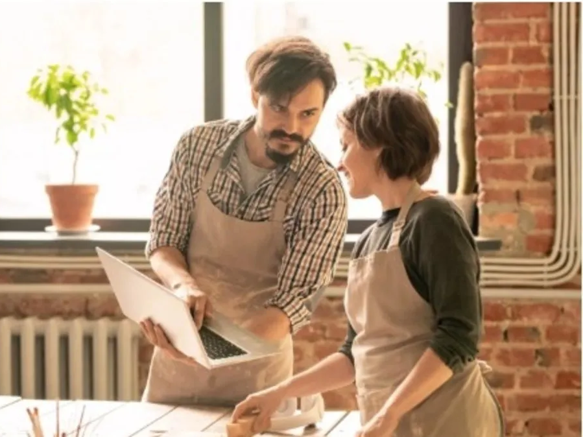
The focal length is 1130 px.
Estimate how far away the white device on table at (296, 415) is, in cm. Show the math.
Edges: (271, 418), (324, 408)
Actual size ≈ 11.6 cm
Apparent size = √((324 - 271)² + (418 - 408)²) = 54 px
Distance = focal length · actual size / apparent size = 1130 · 11.6 / 54 = 242.7 cm
